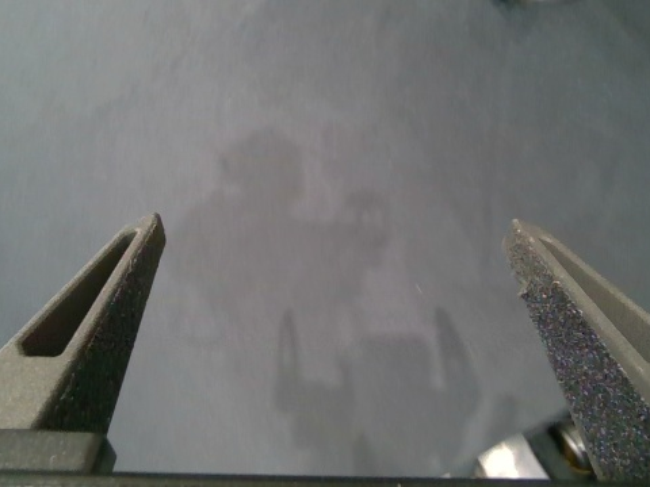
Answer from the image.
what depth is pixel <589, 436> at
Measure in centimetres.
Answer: Roughly 9.2 cm
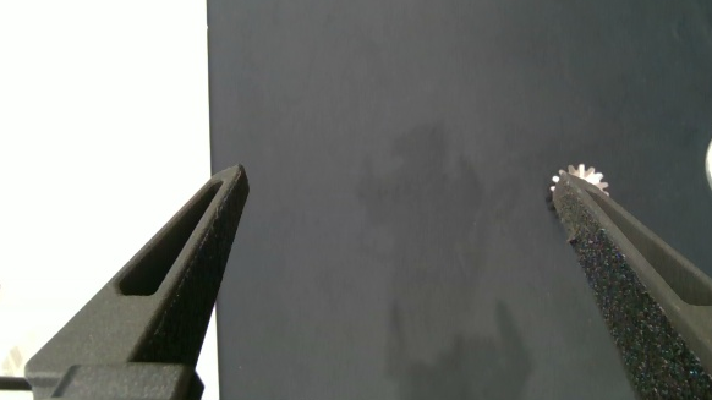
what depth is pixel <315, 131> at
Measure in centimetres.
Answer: Roughly 49.7 cm
